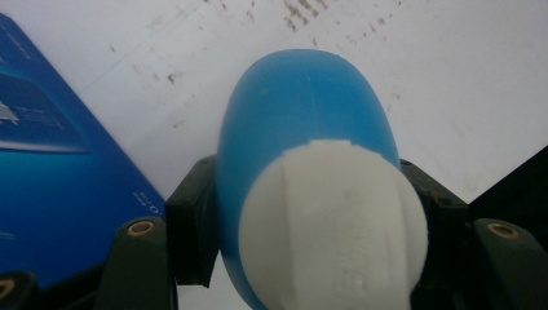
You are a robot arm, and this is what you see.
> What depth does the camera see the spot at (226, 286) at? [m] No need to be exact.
0.26
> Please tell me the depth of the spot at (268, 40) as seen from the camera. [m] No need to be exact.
0.25
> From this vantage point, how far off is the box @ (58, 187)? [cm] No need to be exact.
16
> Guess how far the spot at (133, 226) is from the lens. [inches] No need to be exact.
3
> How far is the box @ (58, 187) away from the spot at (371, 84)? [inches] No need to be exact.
10
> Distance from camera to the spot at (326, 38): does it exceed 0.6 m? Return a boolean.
False
